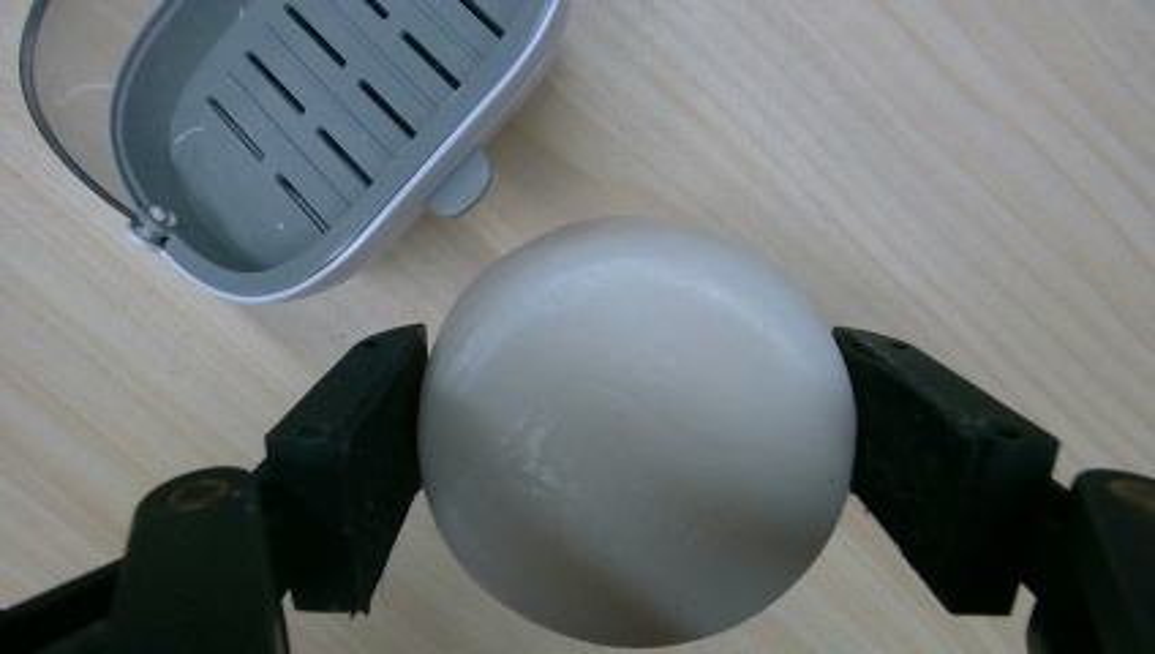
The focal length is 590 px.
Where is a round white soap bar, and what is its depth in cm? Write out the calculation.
Location: (638, 399)
Opposite edges: (420, 431), (853, 431)
Size in the image = 853 − 420 = 433 px
Physical size ≈ 6.1 cm
Distance = focal length × physical size ÷ size in the image = 590 × 6.1 ÷ 433 = 8.3 cm
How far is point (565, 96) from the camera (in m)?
0.18
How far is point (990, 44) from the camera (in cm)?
18.1
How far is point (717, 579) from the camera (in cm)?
8.2
